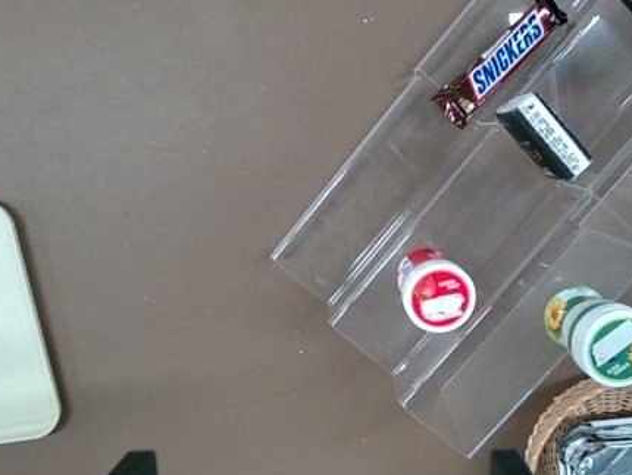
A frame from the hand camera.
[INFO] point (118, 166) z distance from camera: 0.596m
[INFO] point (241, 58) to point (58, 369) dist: 0.373m
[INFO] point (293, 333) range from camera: 0.613m
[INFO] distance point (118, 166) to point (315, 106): 0.203m
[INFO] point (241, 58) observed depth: 0.573m
